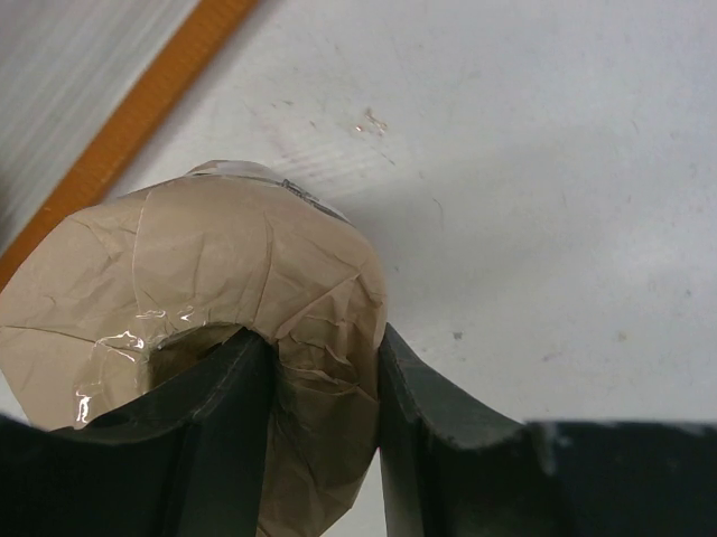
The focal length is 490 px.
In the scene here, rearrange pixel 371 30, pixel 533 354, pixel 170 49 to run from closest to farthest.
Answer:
1. pixel 170 49
2. pixel 371 30
3. pixel 533 354

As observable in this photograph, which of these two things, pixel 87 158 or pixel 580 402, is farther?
pixel 580 402

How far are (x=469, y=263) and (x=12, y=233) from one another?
0.826 feet

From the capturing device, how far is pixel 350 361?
4.76 inches

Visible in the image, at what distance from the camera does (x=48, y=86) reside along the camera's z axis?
25.0cm

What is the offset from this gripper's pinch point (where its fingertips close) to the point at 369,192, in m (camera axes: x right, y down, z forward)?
(0.017, -0.060, 0.118)

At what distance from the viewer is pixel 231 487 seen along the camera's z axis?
90 millimetres

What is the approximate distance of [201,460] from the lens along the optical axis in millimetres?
71

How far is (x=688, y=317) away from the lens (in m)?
0.279

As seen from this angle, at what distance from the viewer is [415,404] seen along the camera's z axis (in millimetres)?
81

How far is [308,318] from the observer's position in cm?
11.7

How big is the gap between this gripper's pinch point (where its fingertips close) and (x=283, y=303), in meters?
0.035

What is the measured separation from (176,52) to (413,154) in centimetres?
13.0

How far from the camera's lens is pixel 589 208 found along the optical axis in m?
0.271

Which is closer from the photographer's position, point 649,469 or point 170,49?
point 649,469

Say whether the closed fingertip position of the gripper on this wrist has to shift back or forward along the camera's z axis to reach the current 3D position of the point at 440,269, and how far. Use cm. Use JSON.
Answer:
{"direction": "forward", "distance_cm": 12.4}

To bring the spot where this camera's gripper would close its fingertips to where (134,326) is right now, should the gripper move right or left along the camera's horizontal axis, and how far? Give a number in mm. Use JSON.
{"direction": "left", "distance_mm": 44}

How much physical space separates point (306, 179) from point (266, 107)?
4.4 cm

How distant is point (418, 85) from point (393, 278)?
0.104 m

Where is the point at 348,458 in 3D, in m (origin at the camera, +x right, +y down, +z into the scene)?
(-0.003, 0.049, 0.124)

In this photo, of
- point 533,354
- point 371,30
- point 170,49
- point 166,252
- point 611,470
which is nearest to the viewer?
point 611,470

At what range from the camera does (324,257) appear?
12.0 centimetres

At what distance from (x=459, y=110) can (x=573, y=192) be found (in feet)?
0.253

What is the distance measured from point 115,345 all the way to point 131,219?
31 millimetres

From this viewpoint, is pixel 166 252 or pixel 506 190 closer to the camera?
pixel 166 252

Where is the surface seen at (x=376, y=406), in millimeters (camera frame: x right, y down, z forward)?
(5, 35, 124)

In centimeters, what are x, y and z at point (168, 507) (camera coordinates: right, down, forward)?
(-2.4, 3.0, 6.0)
